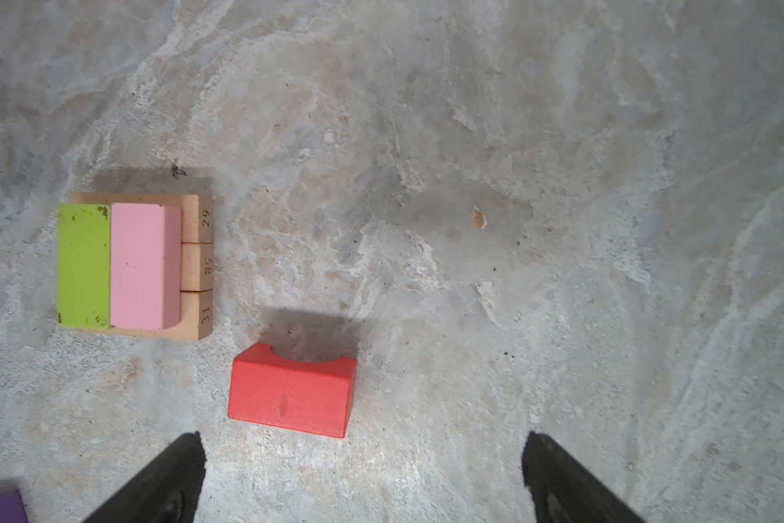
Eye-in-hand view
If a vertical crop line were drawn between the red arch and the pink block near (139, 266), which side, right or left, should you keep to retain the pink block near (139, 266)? Left
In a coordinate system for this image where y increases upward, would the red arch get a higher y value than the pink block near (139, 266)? No
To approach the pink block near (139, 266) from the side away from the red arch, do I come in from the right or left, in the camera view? Left
